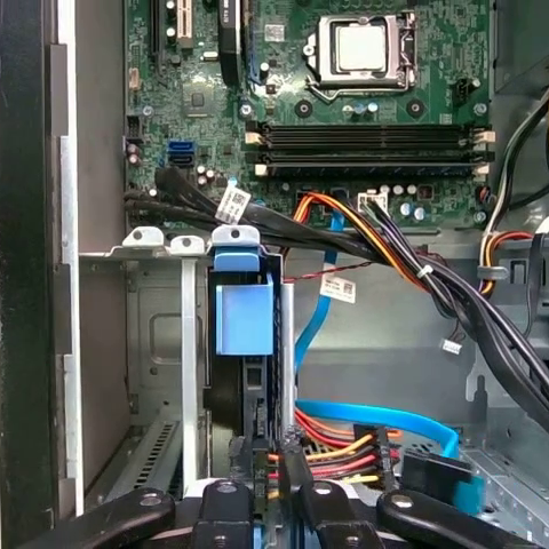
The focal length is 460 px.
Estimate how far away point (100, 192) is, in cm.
25.1
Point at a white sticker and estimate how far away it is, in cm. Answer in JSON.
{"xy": [339, 288], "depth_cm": 26.9}
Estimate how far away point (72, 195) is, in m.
0.158
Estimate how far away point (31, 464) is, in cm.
15.3
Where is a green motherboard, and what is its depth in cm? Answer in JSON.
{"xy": [178, 96], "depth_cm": 30.3}
